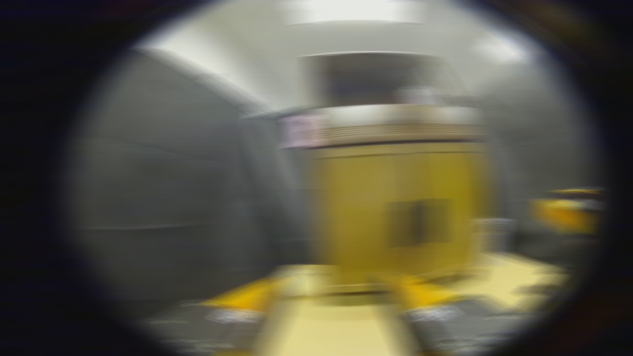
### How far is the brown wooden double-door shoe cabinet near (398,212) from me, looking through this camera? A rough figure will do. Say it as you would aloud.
Thirty-nine centimetres

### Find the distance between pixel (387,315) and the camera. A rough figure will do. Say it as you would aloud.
Thirty-one centimetres

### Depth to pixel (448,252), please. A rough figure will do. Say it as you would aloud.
Thirty-three centimetres

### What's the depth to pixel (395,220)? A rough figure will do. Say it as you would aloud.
Thirty-nine centimetres

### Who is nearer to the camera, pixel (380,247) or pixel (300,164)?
Pixel (380,247)

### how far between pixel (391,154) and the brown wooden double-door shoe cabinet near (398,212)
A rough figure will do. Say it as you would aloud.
Seventeen centimetres

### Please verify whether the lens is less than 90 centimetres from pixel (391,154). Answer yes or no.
Yes

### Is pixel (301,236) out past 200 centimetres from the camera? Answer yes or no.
No

